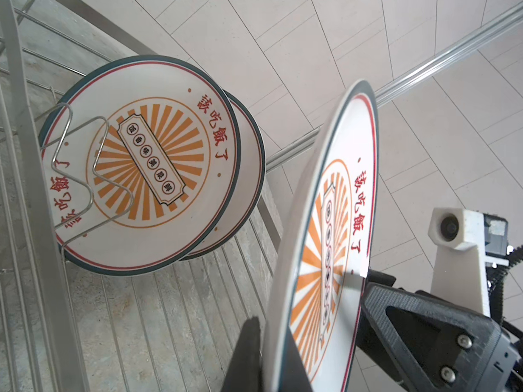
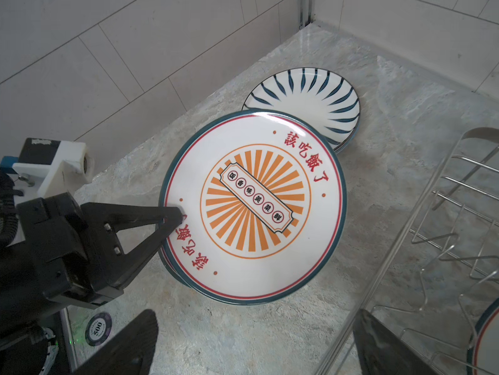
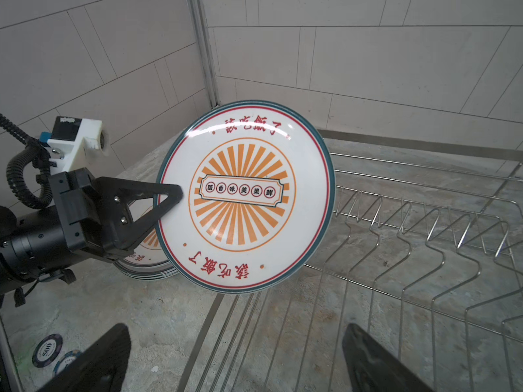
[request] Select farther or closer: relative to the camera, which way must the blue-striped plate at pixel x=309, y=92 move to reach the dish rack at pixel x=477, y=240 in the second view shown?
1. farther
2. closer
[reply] 2. closer
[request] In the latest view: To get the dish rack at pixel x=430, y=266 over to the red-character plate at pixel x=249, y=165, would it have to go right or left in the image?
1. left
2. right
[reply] 1. left
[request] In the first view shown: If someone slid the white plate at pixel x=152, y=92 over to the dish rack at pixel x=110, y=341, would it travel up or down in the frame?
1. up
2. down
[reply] 2. down
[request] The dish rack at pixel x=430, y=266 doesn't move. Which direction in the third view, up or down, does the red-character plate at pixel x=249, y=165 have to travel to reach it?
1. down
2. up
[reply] 1. down
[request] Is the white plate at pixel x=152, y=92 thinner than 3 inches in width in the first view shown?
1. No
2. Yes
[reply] 1. No
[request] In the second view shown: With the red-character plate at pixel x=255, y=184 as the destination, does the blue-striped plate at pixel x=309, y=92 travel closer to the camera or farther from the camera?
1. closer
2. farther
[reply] 1. closer
